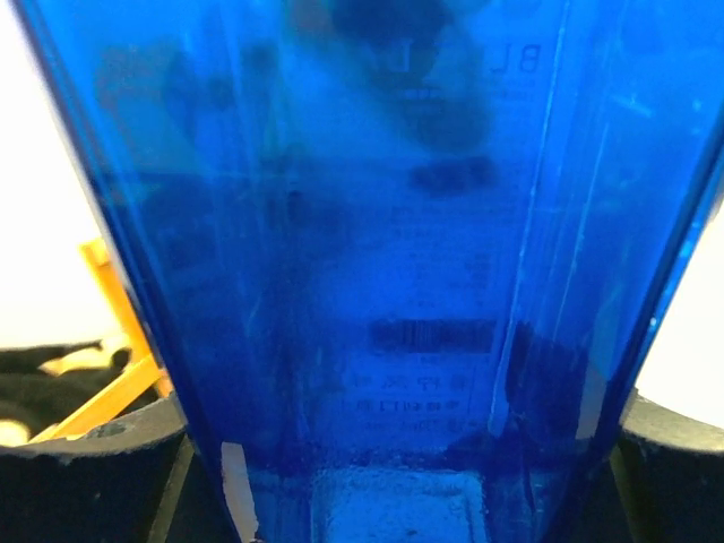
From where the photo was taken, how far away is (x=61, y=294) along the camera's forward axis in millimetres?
595

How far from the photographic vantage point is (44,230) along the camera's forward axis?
56.7 centimetres

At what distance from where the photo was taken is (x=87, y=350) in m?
0.61

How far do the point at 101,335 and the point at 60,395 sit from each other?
167 millimetres

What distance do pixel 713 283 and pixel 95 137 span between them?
1.428 feet

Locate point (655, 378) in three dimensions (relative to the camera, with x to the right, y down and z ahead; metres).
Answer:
(0.231, 0.084, 0.363)

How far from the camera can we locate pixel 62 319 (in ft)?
1.97

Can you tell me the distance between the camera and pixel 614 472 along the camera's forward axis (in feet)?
0.10

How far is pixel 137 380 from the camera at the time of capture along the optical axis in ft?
1.36

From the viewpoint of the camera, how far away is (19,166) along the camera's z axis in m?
0.54

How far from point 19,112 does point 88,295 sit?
212 mm

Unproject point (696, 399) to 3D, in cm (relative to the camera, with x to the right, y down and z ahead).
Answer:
(25.2, 9.7, 34.3)

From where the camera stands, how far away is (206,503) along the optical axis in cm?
3.2

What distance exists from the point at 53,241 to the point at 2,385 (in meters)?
0.17

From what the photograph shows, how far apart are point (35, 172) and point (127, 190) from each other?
590 millimetres

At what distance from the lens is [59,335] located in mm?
602

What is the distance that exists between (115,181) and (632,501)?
0.06 meters

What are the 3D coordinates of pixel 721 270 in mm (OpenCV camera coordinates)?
(287, 0, 362)
